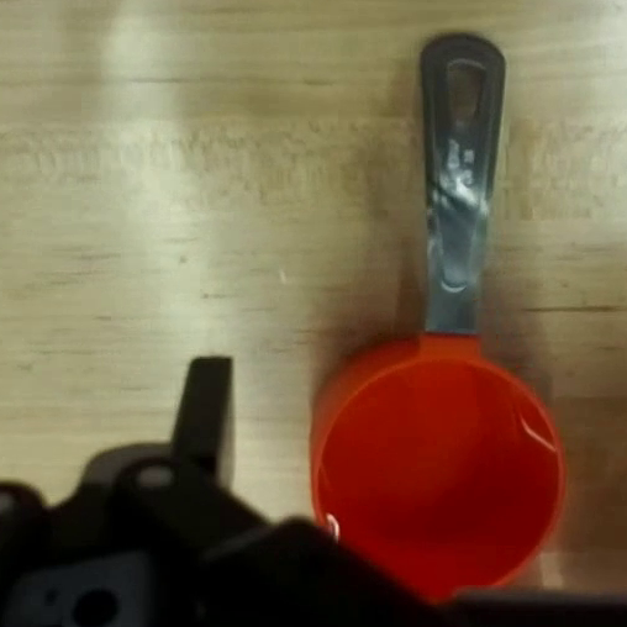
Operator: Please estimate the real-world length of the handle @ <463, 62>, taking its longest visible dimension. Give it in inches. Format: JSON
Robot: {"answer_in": 2.8}
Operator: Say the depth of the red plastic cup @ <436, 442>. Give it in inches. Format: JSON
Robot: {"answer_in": 9.1}
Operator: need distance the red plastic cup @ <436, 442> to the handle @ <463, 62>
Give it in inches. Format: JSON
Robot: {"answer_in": 3.7}
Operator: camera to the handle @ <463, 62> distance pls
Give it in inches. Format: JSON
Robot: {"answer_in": 8.5}
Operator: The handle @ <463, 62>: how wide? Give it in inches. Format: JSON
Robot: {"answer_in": 0.6}
